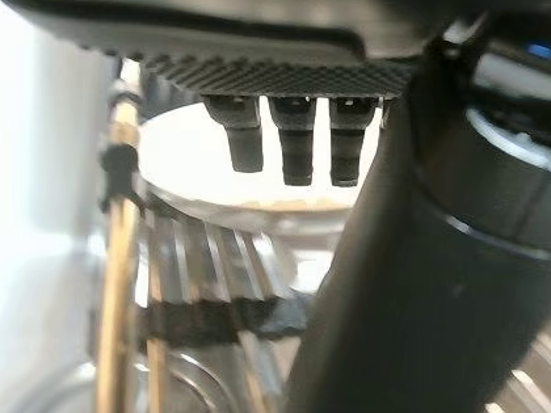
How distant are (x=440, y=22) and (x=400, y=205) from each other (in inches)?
1.00

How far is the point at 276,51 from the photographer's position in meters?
0.063

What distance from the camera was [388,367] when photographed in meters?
0.070

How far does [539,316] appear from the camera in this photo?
6.1 centimetres

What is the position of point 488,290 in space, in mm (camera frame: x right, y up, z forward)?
(33, -13, 58)

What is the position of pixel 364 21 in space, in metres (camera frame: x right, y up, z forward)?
(0.012, 0.025, 0.052)

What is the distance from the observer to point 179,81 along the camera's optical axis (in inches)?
3.13

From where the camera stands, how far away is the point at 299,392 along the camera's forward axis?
0.273 feet

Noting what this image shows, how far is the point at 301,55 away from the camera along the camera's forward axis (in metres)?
0.063

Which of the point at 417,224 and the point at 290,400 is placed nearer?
the point at 417,224

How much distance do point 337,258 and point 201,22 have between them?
43mm

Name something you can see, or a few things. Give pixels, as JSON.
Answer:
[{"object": "plate", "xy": [190, 159]}]

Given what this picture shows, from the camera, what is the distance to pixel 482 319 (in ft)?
0.199

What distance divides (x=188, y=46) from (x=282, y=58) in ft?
0.047

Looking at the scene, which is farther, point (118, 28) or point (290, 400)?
point (290, 400)

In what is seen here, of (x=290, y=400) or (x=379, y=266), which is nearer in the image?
(x=379, y=266)

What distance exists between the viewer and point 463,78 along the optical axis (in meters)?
0.052

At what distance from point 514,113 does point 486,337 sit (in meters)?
0.037
